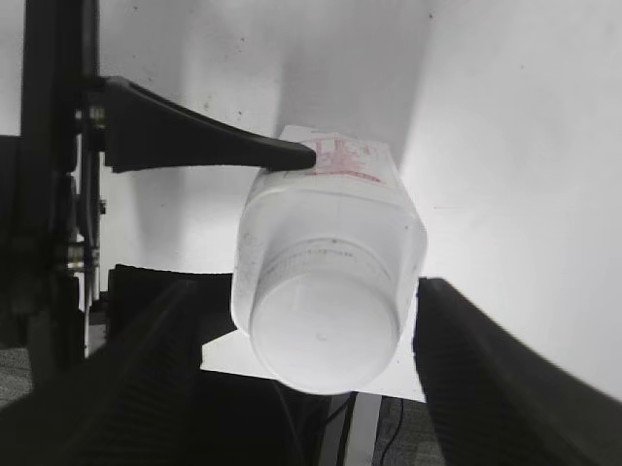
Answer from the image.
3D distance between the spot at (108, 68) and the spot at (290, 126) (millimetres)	89
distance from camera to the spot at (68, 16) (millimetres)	136
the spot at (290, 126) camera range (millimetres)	225
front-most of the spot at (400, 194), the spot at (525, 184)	spot at (400, 194)
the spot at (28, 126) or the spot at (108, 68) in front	spot at (28, 126)
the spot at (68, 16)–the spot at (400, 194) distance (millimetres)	111
